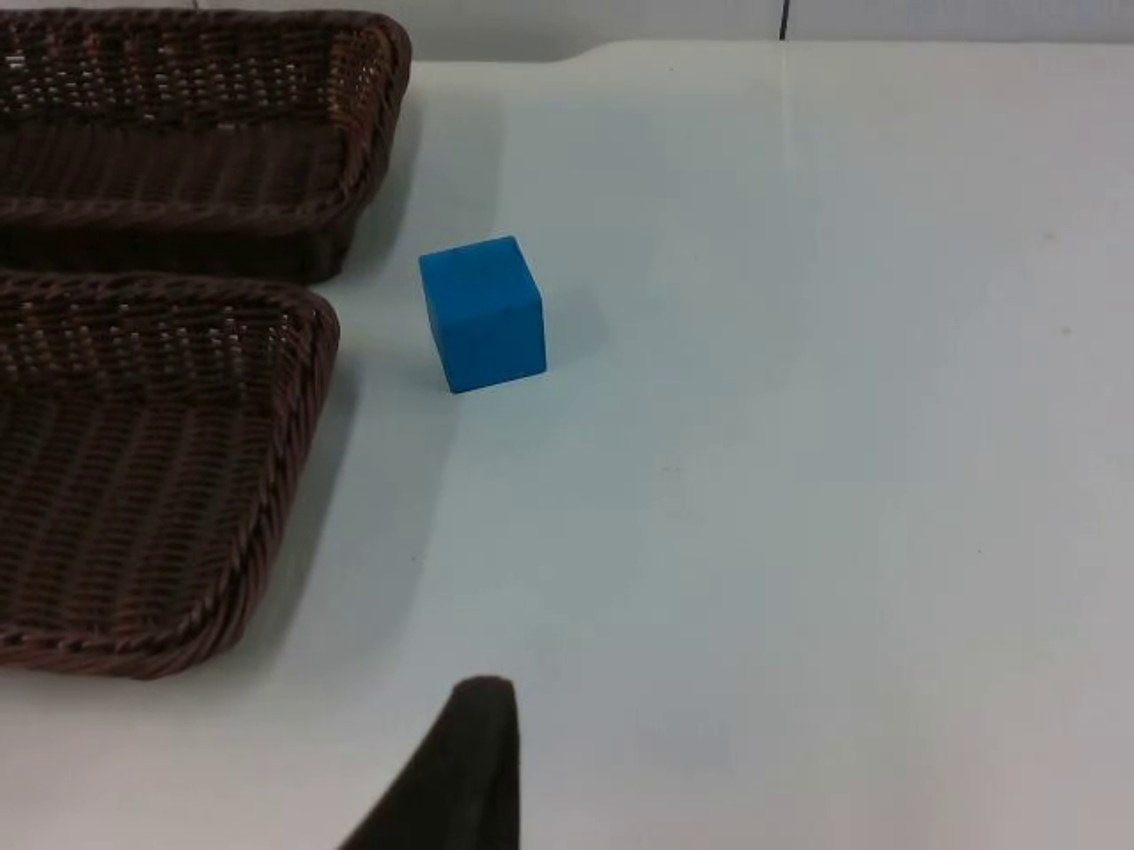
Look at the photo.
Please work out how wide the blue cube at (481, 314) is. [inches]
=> 2.0 inches
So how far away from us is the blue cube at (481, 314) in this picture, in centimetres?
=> 49.1 centimetres
